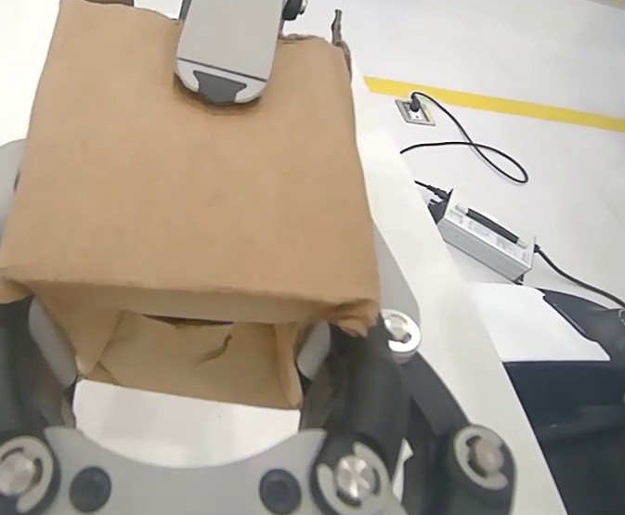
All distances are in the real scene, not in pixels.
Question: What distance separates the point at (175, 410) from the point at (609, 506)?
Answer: Approximately 656 millimetres.

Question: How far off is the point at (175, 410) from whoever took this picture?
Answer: Looks like 254 millimetres.

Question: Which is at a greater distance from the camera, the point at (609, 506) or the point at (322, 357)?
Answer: It would be the point at (609, 506).

